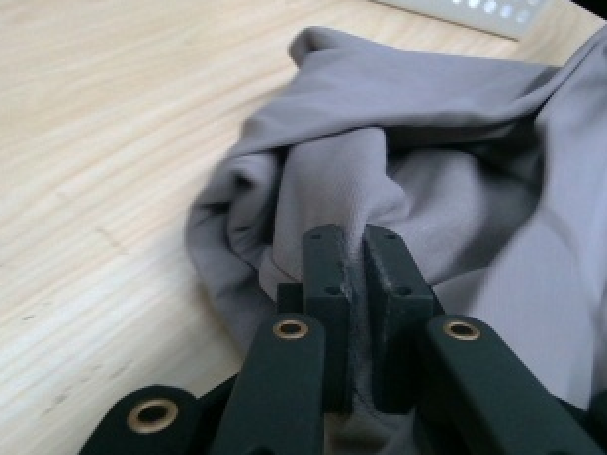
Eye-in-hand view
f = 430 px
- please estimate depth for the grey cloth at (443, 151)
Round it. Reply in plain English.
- From where the picture was taken, the grey cloth at (443, 151) is about 17 centimeters away.
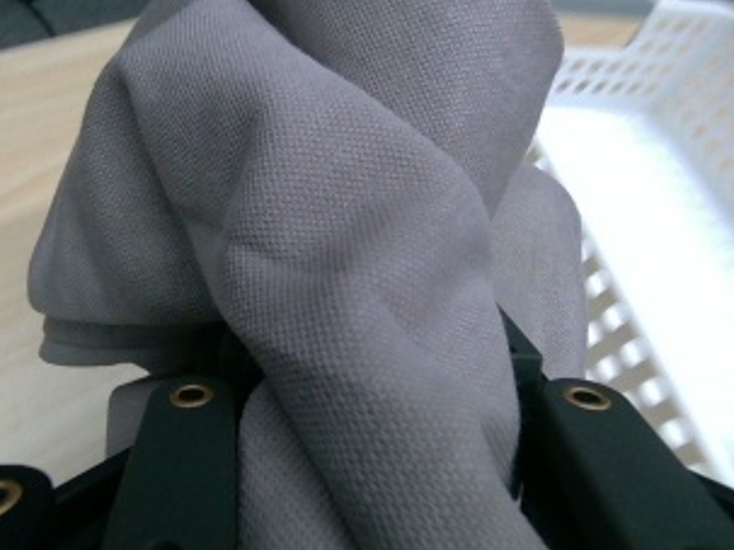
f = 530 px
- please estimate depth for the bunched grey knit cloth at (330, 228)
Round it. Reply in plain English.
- From where the picture was taken, the bunched grey knit cloth at (330, 228) is about 6 centimeters away.
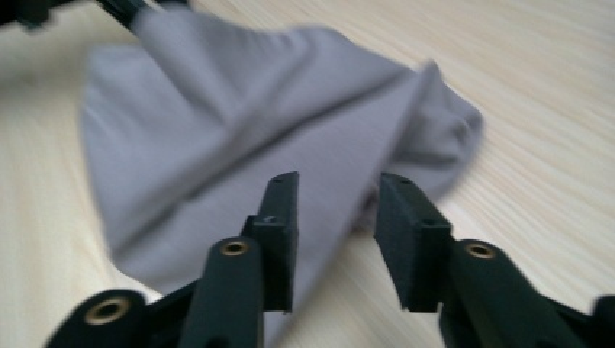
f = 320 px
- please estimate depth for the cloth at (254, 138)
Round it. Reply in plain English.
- From where the picture was taken, the cloth at (254, 138) is about 19 centimeters away.
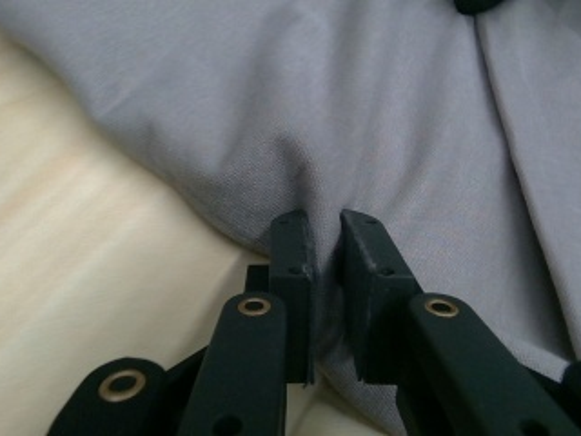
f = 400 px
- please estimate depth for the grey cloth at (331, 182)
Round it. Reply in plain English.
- From where the picture was taken, the grey cloth at (331, 182) is about 11 centimeters away.
